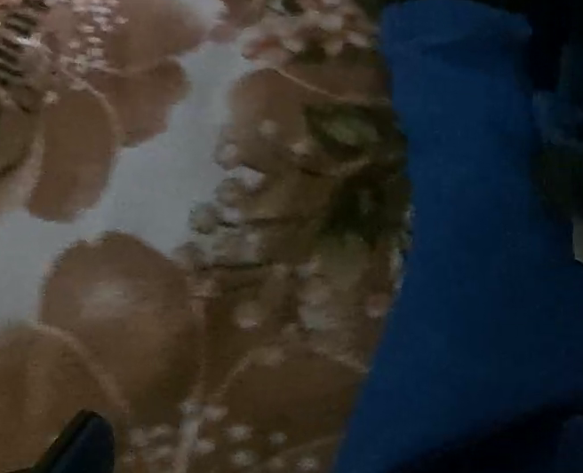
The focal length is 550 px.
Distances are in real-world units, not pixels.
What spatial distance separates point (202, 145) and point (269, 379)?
0.316ft

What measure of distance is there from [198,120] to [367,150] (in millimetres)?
70

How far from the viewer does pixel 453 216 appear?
17.0 centimetres

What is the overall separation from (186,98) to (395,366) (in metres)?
0.141

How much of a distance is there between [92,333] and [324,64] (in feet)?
0.477

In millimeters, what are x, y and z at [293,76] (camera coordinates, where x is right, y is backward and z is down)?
(0, -226, -68)

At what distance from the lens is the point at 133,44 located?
23.8 cm

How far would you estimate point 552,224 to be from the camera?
0.165m

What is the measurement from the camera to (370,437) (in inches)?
5.55

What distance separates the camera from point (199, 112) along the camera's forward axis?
0.720 ft

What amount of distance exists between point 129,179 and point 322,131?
0.257 feet

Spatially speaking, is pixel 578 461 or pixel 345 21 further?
pixel 345 21

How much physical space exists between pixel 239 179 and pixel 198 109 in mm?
39

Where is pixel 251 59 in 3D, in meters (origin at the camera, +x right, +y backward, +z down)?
(-0.019, -0.231, -0.078)

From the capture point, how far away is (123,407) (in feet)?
0.545

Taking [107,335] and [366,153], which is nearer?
[107,335]

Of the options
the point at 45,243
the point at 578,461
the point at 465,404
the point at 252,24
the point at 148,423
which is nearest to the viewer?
the point at 578,461

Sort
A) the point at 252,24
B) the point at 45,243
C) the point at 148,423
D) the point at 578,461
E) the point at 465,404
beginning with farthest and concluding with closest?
the point at 252,24, the point at 45,243, the point at 148,423, the point at 465,404, the point at 578,461

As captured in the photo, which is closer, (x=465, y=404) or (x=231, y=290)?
(x=465, y=404)

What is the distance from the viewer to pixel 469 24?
0.657ft

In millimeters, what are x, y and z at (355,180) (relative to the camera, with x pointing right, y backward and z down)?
(24, -205, -21)

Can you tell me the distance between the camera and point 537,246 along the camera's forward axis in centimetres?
16.1

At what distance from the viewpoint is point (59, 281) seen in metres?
0.188
